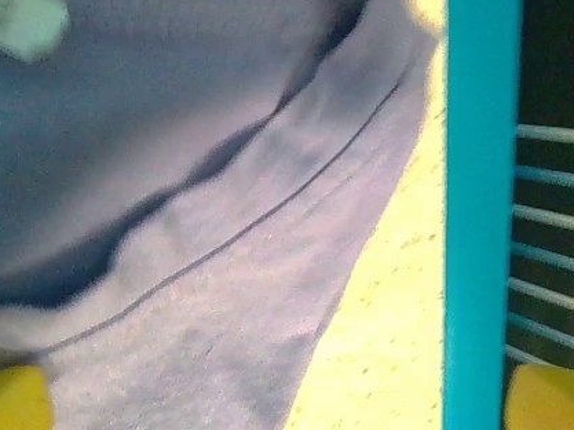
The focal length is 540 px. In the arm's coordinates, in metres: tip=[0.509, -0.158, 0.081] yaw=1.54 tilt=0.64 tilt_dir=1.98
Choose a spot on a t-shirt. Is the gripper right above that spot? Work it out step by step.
T-shirt: pixel (138, 211)
Spot straight below the gripper: (148, 287)
Error right in the image ≈ -0.002 m
Error up in the image ≈ 0.021 m
Image right, in the arm's axes = (cos(yaw), sin(yaw)) = (cos(1.54), sin(1.54)) = (0.031, 1.000)
Image up, in the arm's axes = (-sin(yaw), cos(yaw)) = (-1.000, 0.031)
Move = error right × image right + error up × image up = -0.002 × (0.031, 1.000) + 0.021 × (-1.000, 0.031) = (-0.021, -0.001) m
Target = tip + move = (0.509, -0.158) + (-0.021, -0.001) = (0.488, -0.159) m
Length of the move = √((-0.021)² + (-0.001)²) = 0.021 m
Lined up (within 0.02 m)? 0.021 ≥ 0.02, so no
